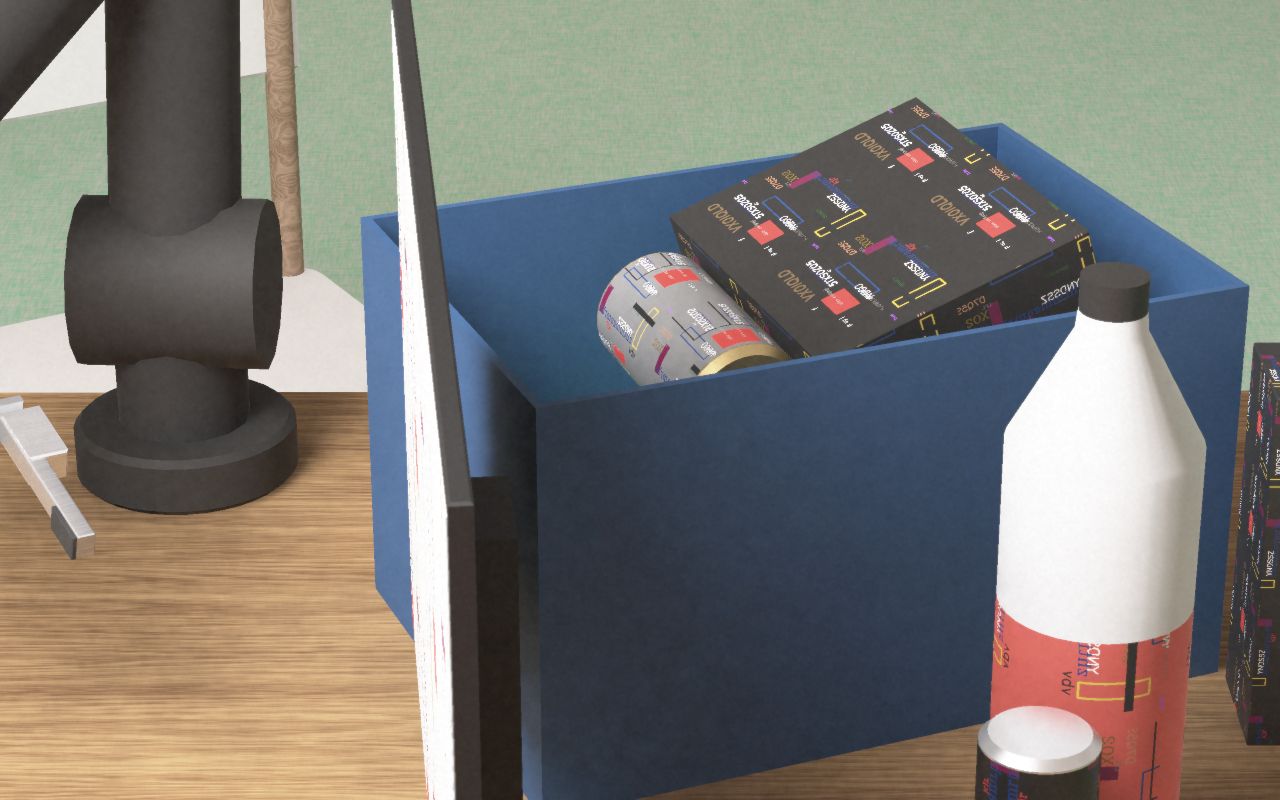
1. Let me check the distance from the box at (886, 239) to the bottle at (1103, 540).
0.31 m
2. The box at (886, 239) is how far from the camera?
1.66 m
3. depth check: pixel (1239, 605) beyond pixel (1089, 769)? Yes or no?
Yes
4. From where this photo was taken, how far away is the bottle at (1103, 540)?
1.40 m
